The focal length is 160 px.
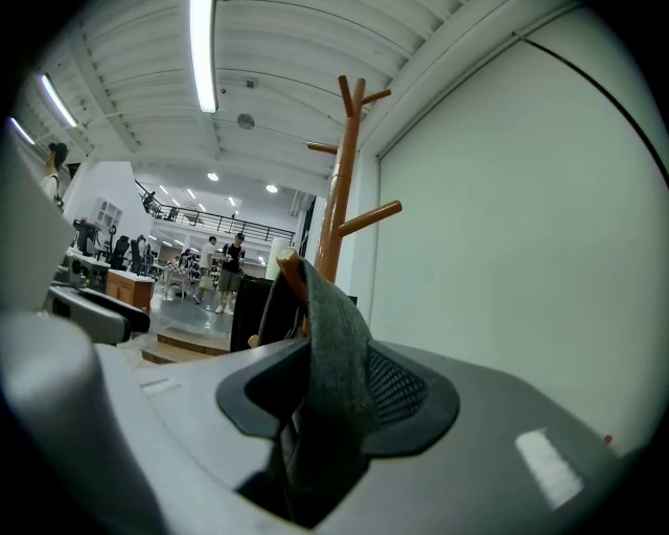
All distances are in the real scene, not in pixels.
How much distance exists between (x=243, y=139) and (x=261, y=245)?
15.514ft

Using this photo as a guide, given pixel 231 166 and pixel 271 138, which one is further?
pixel 231 166

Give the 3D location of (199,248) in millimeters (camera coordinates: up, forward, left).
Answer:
(663, 5417, 5784)

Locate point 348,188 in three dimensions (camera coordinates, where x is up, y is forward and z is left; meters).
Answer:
(0.117, 0.232, -0.019)

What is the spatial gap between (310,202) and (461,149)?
5.957m

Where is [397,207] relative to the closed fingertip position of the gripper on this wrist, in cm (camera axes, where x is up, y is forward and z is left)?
(12.9, 9.2, -9.0)

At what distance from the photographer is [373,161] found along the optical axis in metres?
1.523

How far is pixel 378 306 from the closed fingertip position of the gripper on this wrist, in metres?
1.144

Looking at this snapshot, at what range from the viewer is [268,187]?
212.42 inches

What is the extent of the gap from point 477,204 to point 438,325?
63.5 centimetres

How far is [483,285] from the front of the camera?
531mm

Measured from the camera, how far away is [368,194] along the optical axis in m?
1.411

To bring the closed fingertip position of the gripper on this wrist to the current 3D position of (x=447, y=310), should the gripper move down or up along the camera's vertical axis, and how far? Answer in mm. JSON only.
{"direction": "down", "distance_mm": 179}

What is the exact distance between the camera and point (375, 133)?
51.18 inches

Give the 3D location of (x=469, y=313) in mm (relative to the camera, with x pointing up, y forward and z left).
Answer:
(-223, 562, -593)

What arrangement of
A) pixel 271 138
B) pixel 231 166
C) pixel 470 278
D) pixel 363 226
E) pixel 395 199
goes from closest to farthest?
1. pixel 363 226
2. pixel 470 278
3. pixel 395 199
4. pixel 271 138
5. pixel 231 166

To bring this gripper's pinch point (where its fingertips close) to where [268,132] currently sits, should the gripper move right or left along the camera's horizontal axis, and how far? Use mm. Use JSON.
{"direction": "left", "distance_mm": 876}

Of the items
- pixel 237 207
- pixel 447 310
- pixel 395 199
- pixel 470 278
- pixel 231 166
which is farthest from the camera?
pixel 237 207

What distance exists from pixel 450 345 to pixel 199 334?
2583mm

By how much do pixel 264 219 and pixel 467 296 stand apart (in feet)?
23.065

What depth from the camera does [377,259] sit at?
1.292 metres

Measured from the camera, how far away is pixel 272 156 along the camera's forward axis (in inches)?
79.81

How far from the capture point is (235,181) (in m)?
4.871

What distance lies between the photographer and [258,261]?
5898 mm

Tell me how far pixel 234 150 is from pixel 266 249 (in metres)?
4.481

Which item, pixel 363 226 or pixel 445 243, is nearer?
pixel 363 226
